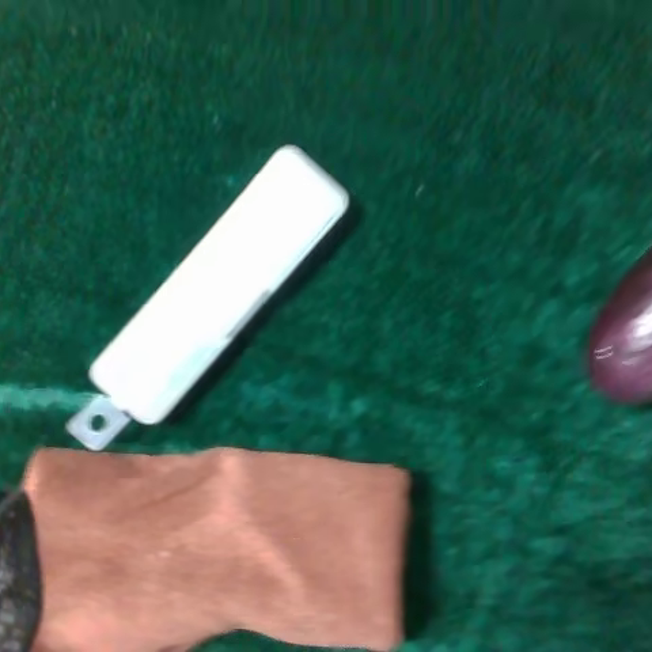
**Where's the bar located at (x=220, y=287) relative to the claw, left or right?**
left

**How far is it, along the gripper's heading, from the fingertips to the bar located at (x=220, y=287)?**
~21.5 centimetres

